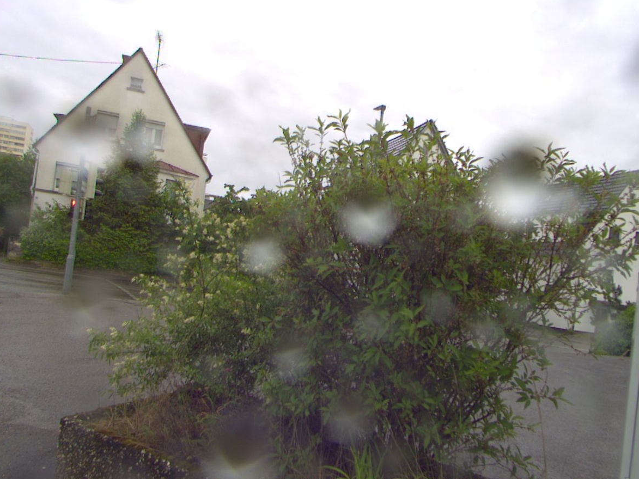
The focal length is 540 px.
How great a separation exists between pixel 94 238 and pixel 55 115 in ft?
32.3

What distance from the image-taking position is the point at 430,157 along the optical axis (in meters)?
2.32

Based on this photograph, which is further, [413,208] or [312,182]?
[312,182]

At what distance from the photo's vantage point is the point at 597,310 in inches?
85.7

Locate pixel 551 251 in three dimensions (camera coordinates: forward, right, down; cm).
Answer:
(266, 114, 6)

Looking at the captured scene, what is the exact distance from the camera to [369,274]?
2.39m

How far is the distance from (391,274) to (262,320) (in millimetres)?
1095

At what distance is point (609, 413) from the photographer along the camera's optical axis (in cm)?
604

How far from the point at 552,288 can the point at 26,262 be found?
2473 centimetres

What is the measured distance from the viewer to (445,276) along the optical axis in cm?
218

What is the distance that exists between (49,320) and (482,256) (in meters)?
7.66

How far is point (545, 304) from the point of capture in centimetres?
241

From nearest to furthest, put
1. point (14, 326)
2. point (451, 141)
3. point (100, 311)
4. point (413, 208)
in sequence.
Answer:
1. point (413, 208)
2. point (451, 141)
3. point (14, 326)
4. point (100, 311)

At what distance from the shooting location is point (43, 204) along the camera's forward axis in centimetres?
2617

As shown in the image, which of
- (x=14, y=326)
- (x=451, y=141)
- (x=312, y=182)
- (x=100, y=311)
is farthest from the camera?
(x=100, y=311)

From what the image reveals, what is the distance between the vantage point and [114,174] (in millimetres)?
25334

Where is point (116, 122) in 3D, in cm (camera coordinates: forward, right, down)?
(2744, -1029, -571)

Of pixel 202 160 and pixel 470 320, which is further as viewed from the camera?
pixel 202 160

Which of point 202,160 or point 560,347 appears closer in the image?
point 560,347

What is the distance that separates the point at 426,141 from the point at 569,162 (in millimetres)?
950

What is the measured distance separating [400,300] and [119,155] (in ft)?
82.2

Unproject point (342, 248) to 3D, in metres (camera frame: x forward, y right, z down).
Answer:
(2.36, 0.10, 0.04)

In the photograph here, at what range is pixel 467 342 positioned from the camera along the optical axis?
7.70 feet
